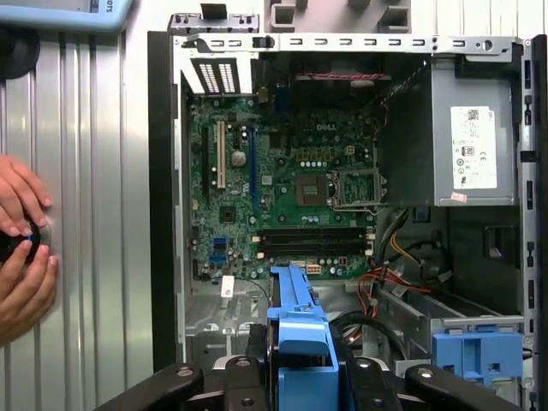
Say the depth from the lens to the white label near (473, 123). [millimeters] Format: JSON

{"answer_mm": 317}

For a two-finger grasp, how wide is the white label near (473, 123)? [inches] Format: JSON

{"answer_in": 1.6}

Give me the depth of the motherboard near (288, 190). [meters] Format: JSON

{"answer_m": 0.452}

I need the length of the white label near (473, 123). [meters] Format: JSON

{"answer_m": 0.077}

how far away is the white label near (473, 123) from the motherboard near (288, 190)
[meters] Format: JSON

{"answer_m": 0.223}

